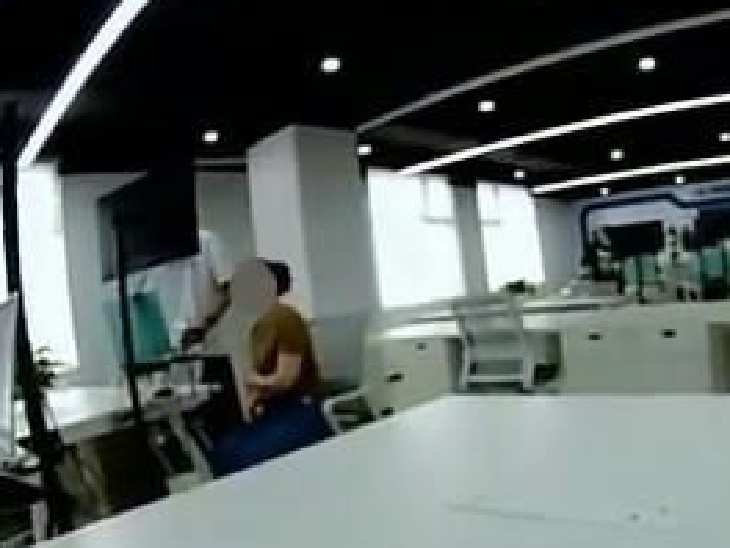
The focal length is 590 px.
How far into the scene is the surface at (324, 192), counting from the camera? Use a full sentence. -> The range from the camera to the surface at (324, 192) is 428.8 centimeters.
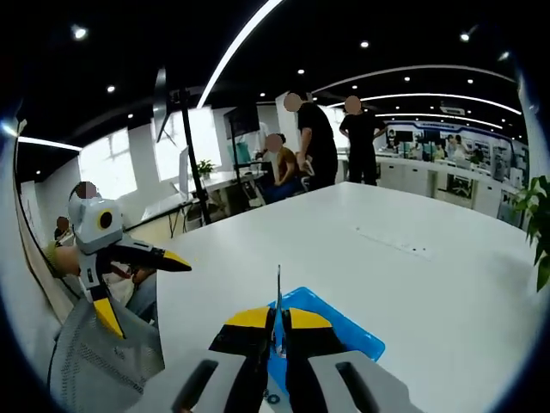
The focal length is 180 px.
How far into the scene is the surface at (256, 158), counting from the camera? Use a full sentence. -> The range from the camera to the surface at (256, 158) is 240.0 centimeters.
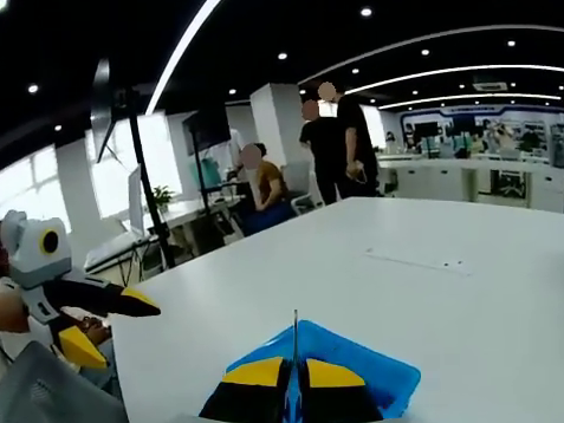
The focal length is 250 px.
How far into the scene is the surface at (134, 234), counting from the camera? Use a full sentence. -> The range from the camera to the surface at (134, 234) is 84.6 centimeters.
